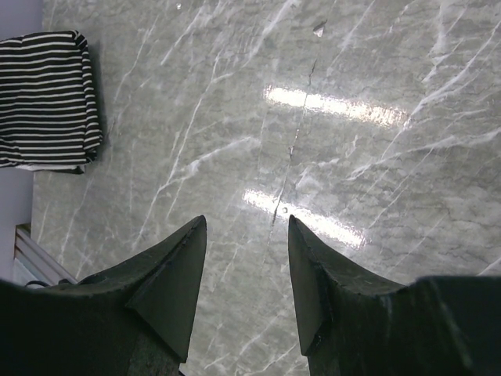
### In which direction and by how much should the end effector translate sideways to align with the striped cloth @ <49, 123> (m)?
Should be 0.295 m to the left.

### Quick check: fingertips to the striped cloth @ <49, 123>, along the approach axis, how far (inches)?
Around 10.5 in to go.

